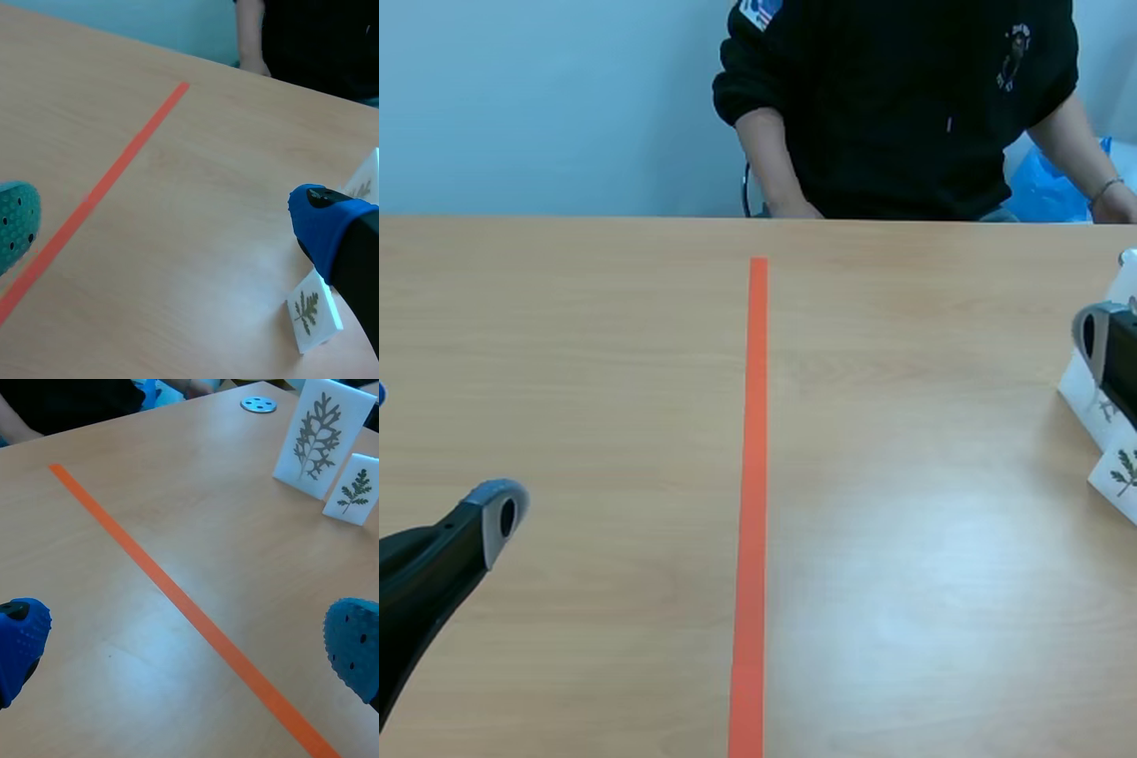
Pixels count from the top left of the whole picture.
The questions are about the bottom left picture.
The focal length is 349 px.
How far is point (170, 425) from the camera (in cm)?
65.7
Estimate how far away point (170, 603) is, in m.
0.387
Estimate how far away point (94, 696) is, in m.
0.316
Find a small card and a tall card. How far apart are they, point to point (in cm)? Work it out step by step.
Small card: pixel (360, 488), depth ≈ 45.9 cm
Tall card: pixel (324, 436), depth ≈ 47.8 cm
Difference across the image ≈ 8.7 cm
Depth difference = 47.8 − 45.9 = 1.9 cm
Straight-line distance = √(difference across the image² + depth difference²) = √(8.7² + 1.9²) = 8.9 cm
